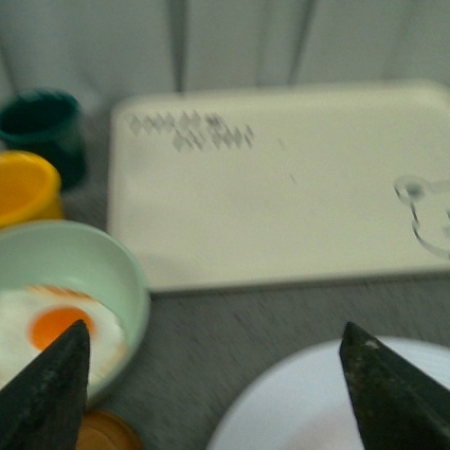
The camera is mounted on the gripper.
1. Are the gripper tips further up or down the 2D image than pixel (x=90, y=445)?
up
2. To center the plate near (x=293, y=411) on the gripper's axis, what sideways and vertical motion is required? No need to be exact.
6 cm to the right and 12 cm down
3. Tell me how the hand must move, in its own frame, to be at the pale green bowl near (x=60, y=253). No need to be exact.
9 cm to the left, 8 cm down and 18 cm forward
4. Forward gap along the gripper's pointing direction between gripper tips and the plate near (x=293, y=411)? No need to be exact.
8 cm
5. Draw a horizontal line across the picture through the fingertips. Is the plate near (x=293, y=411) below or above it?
below
